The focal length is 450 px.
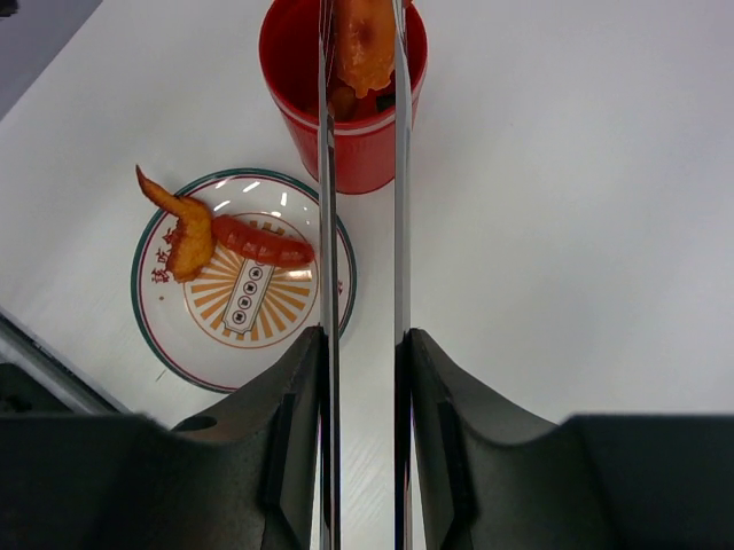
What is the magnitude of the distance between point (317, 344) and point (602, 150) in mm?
403

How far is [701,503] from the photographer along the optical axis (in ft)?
0.098

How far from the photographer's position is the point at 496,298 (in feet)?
1.347

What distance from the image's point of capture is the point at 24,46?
0.437 m

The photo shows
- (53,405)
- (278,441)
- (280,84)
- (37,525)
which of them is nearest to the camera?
(37,525)

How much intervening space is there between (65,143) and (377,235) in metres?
0.315

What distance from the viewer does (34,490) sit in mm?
31

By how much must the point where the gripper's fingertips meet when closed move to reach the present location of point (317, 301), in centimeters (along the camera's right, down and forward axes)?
(-4.7, 0.0, 25.6)

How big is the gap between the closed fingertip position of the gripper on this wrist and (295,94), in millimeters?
264

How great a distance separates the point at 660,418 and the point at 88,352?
18.67 inches

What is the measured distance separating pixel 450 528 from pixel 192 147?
0.435 m

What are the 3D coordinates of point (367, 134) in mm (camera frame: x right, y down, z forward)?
(-3, -93, 288)

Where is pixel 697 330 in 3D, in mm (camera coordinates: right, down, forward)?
(298, 46, 406)

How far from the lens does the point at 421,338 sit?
13.1 centimetres

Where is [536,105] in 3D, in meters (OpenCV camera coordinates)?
(0.158, -0.167, 0.427)

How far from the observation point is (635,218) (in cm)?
41.6

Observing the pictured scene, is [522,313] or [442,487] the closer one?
[442,487]

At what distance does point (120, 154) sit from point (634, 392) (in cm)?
52.8

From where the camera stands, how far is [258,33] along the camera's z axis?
1.434ft

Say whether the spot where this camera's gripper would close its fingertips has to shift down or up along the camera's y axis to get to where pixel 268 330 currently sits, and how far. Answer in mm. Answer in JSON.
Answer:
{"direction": "down", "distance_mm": 26}

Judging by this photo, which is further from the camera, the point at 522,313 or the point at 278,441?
the point at 522,313

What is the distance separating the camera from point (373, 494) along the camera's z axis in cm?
39.6

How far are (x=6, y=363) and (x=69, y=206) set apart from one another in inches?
6.06

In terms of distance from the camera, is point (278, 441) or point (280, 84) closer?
point (278, 441)

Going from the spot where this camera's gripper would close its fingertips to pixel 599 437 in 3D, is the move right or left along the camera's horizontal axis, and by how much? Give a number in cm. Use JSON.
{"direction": "right", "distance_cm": 1.8}

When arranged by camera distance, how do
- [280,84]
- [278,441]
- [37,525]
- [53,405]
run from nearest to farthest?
[37,525] < [278,441] < [280,84] < [53,405]

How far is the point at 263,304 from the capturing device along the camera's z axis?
40.7 centimetres
